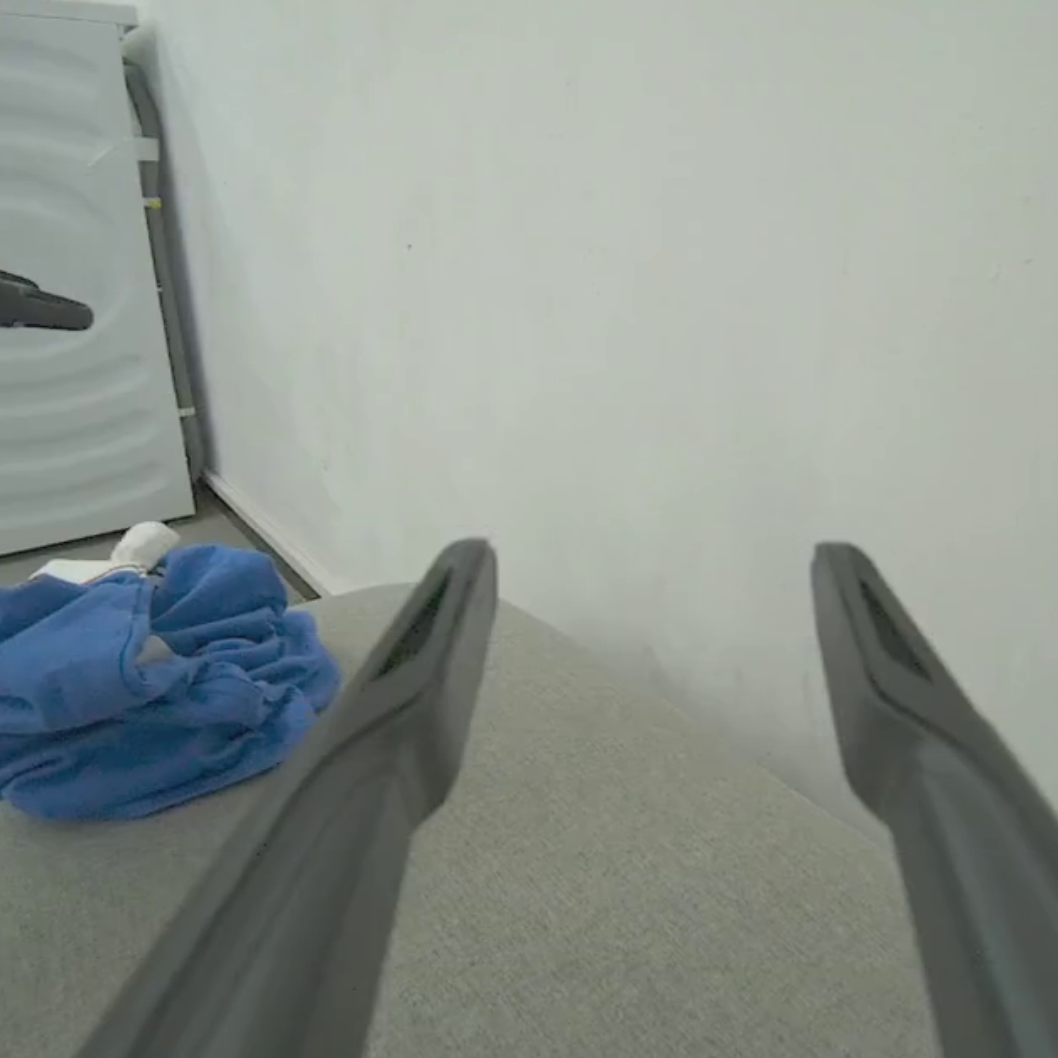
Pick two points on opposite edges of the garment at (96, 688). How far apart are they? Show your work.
Actual size: about 11.5 cm
Opposite edges: (45, 568), (151, 814)
Apparent size = sqrt((151 - 45)^2 + (814 - 568)^2) = 268 px
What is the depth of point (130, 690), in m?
0.308
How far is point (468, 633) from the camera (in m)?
0.097
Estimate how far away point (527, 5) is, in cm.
59.0
